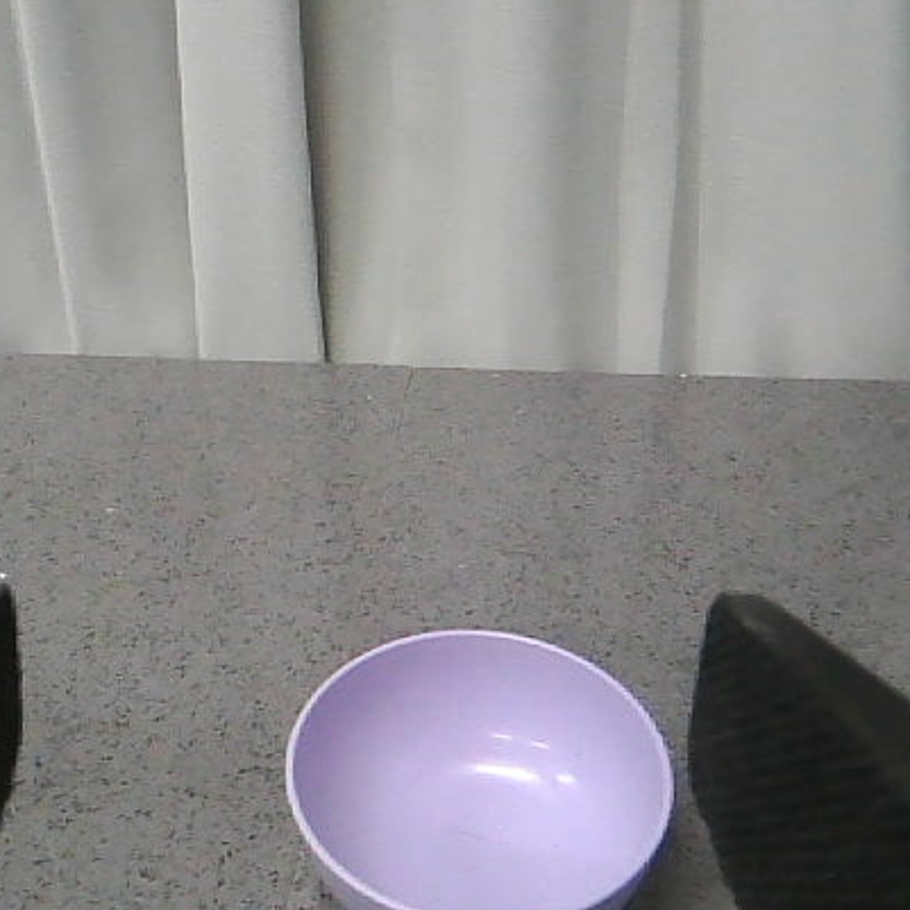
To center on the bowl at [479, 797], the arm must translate right.
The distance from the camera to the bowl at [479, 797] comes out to 0.434 m.
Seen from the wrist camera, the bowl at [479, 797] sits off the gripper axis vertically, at 0.231 m down.
